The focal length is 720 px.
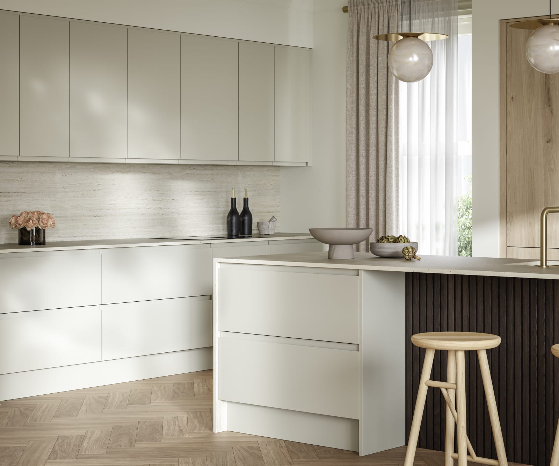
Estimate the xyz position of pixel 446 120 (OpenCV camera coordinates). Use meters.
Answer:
(1.24, -0.83, 5.32)

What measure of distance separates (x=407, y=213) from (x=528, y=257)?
3.31ft

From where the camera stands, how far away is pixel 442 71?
5.36 m

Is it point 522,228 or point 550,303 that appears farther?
point 522,228

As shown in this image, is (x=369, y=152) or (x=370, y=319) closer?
(x=370, y=319)

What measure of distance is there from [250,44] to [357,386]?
330 cm

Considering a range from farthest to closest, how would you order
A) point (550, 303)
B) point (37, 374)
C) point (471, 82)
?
point (471, 82) > point (37, 374) > point (550, 303)

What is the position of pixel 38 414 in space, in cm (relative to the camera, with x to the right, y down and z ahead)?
(-135, 102, 402)

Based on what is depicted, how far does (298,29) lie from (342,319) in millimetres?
3372

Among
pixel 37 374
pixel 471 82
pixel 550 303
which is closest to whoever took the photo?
pixel 550 303

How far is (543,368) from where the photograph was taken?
3.13 metres

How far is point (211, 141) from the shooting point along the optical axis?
5.47 m

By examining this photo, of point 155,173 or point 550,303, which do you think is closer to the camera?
point 550,303

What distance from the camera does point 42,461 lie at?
3.25 meters

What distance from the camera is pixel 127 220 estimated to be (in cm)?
548

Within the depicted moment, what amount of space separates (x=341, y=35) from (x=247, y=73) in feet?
2.82

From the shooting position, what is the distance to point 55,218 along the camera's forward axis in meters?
5.11

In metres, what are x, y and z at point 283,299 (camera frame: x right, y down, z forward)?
(0.02, 0.32, 3.49)

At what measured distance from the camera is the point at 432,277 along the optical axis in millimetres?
3402

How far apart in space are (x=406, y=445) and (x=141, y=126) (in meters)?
2.89

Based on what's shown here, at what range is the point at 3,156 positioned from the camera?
454 cm

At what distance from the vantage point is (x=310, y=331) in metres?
3.41

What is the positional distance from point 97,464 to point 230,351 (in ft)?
2.78
